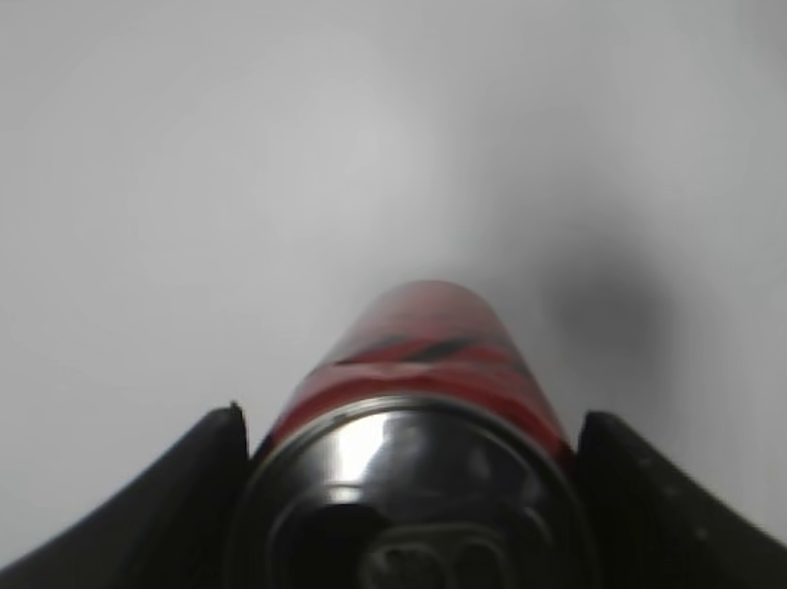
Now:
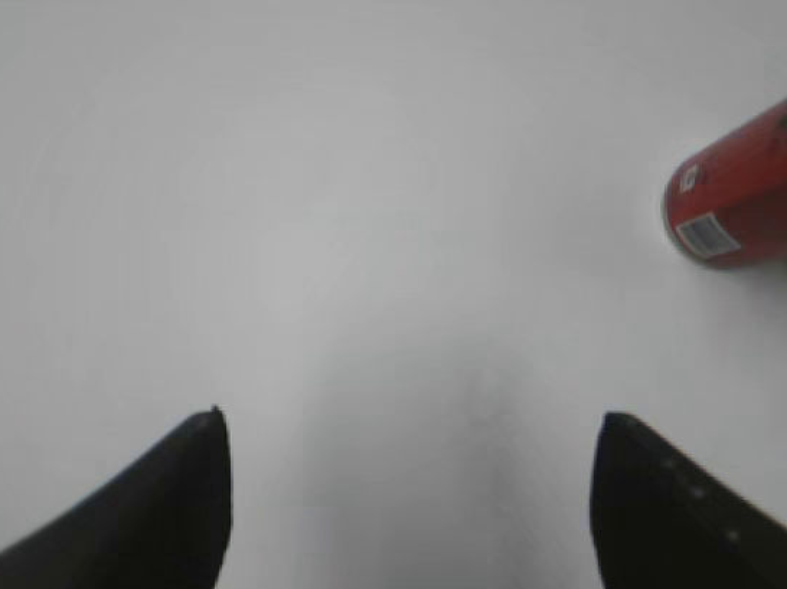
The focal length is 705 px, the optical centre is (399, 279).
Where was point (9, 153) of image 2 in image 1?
out of view
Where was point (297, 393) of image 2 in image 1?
out of view
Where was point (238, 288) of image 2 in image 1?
out of view
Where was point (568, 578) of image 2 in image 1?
out of view
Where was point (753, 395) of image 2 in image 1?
out of view
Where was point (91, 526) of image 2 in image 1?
on the gripper
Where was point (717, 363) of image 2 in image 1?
out of view
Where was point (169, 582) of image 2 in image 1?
on the gripper
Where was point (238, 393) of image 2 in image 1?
out of view
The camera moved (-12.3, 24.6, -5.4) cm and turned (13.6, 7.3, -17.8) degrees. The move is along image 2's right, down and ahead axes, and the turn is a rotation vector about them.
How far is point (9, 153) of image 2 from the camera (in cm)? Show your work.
Match in image 1: out of view, so can't triangulate
Depth by eye ~ 31.5 cm
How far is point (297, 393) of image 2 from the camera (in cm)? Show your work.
Match in image 1: out of view, so can't triangulate
Depth by eye ~ 29.8 cm
